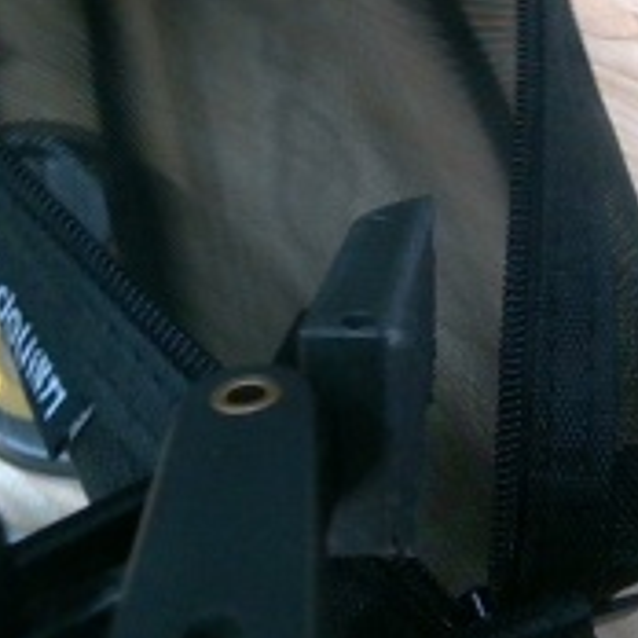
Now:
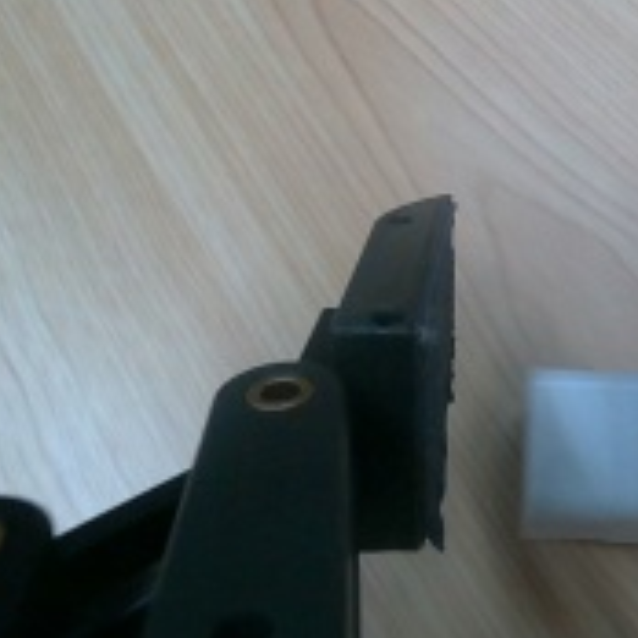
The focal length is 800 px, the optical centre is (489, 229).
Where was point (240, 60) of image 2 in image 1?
out of view
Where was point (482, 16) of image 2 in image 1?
out of view
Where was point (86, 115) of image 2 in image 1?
out of view
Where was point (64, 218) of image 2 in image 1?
out of view
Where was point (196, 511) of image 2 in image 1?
on the gripper
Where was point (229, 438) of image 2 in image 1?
on the gripper
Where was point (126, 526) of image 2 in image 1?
on the gripper
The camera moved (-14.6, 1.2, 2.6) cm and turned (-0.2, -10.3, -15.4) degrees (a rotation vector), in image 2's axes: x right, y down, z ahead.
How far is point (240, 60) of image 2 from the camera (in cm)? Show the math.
In image 1: out of view, so can't triangulate
Depth by eye ≈ 15.4 cm
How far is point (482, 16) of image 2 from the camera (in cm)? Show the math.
In image 1: out of view, so can't triangulate
Depth by eye ≈ 16.1 cm
